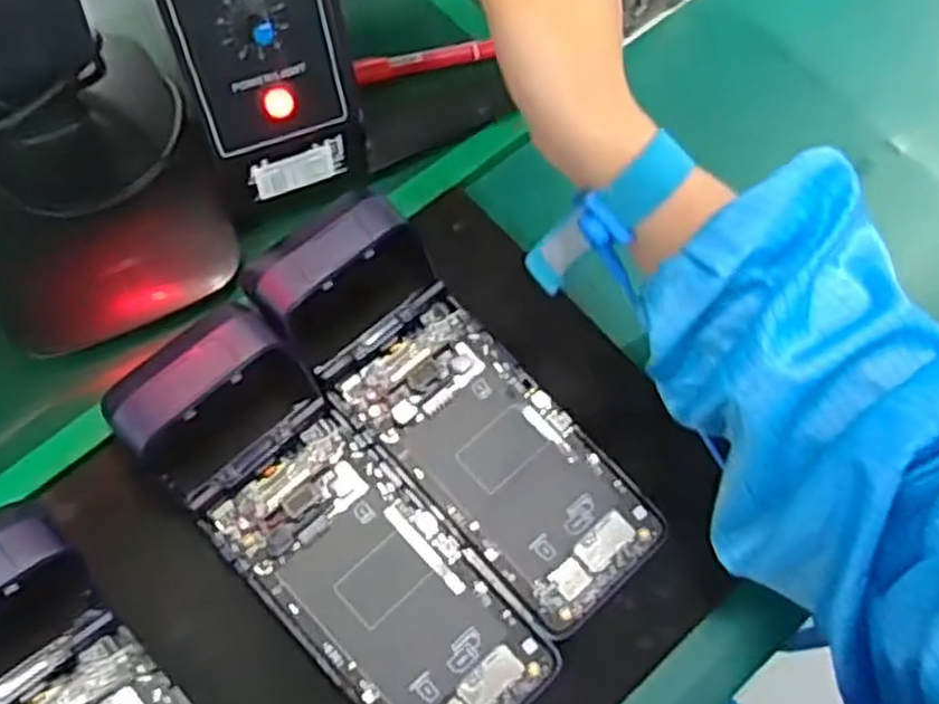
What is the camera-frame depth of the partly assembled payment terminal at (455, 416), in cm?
40.3
